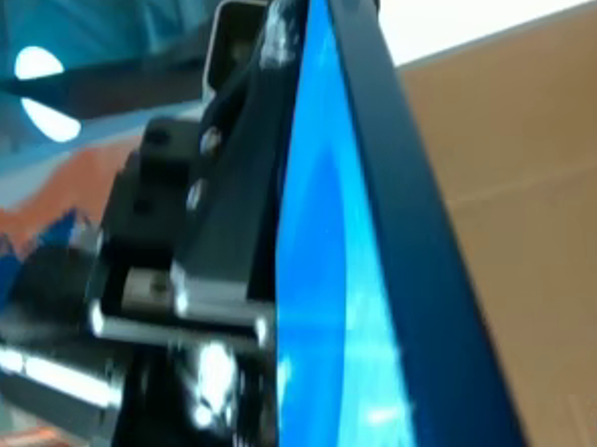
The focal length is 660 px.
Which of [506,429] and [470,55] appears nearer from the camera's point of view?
[506,429]

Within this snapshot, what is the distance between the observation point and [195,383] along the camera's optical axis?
0.745ft

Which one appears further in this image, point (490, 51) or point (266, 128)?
point (490, 51)

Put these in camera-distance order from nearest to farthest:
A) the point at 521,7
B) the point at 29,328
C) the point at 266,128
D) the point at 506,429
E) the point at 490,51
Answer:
the point at 506,429, the point at 266,128, the point at 29,328, the point at 521,7, the point at 490,51

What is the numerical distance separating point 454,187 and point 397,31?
24.3cm

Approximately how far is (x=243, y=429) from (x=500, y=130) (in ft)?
2.721

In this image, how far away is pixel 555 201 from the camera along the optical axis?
0.937 meters

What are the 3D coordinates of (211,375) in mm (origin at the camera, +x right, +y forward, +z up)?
(-28, 215, -49)

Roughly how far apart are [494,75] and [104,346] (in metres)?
0.861

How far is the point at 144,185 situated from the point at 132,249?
0.023m

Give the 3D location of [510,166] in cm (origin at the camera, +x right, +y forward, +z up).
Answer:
(30.4, 96.0, 8.3)

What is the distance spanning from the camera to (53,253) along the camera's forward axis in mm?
263

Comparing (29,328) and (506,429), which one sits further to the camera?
(29,328)

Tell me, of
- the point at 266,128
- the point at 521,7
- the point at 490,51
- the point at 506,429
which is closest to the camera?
the point at 506,429

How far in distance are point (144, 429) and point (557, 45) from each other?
88.6 centimetres

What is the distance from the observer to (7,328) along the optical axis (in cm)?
25.3

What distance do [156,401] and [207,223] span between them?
137 mm

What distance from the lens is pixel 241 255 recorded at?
15.8 centimetres

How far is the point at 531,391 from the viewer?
0.920m

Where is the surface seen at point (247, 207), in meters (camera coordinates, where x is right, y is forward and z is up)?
(-0.012, 0.155, 0.004)

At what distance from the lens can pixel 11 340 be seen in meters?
0.254

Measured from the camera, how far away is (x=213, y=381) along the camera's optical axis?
0.711 feet

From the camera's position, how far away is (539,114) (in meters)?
0.956
